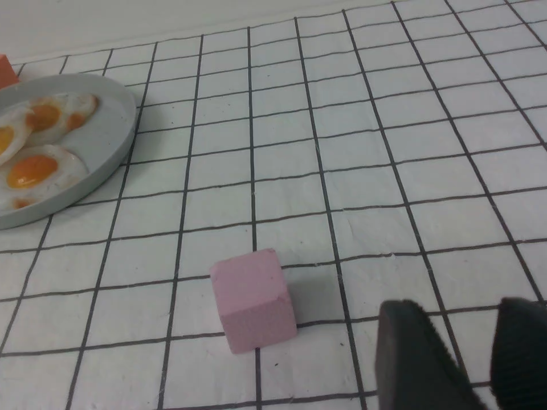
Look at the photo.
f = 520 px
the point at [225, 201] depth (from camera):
0.349 meters
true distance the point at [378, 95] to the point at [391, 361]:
0.347 meters
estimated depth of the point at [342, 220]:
0.322 meters
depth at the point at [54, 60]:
0.542 meters
